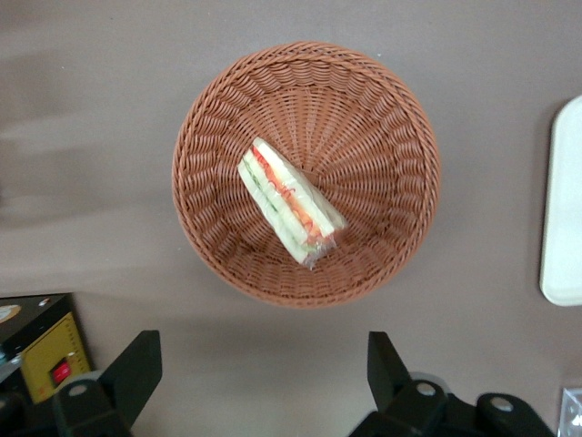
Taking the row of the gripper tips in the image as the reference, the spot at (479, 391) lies below it.
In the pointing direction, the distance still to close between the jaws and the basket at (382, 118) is 25.4 cm.
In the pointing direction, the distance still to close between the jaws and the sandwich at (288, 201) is 19.4 cm.
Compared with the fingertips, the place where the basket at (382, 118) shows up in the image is higher.
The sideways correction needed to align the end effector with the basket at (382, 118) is 11.3 cm to the right.
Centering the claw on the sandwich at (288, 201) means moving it 0.9 cm to the right and 4.2 cm up.
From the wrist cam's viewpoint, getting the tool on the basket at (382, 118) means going up.
